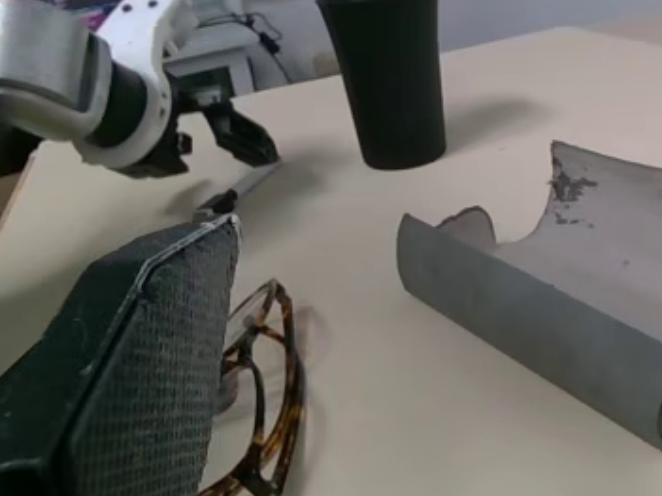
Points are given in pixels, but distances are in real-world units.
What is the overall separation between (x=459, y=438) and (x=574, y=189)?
0.157m

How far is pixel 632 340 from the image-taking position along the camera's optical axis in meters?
0.228

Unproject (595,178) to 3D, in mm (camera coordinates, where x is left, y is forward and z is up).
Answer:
(-126, 342, 33)

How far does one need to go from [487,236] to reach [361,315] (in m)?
0.076

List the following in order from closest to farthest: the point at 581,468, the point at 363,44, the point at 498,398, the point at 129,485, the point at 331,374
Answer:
1. the point at 129,485
2. the point at 581,468
3. the point at 498,398
4. the point at 331,374
5. the point at 363,44

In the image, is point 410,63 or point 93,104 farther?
point 410,63

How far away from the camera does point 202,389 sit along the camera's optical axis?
0.089m

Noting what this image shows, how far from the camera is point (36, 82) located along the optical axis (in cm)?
36.1

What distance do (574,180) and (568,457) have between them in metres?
0.163

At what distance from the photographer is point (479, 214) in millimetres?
353

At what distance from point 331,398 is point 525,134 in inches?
11.62

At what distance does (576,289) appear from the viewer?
30.6 centimetres

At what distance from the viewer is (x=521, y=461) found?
23.3cm

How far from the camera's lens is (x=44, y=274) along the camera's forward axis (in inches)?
17.71

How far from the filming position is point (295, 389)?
0.957 ft

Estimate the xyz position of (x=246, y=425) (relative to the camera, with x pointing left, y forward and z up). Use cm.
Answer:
(3.0, 28.1, -6.4)

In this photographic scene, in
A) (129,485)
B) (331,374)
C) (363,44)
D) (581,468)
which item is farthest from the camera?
(363,44)

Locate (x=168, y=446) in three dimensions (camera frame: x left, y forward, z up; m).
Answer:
(0.016, 0.079, -0.020)

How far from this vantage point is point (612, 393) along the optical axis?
9.19 inches

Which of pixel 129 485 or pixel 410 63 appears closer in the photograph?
pixel 129 485

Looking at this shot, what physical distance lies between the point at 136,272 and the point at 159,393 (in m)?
0.012

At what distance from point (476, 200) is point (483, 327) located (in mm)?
144
